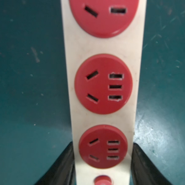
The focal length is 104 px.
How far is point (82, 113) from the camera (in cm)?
6.7
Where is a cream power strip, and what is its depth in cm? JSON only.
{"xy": [103, 48], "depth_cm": 5.8}
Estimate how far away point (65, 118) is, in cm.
10.1
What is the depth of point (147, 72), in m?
0.091
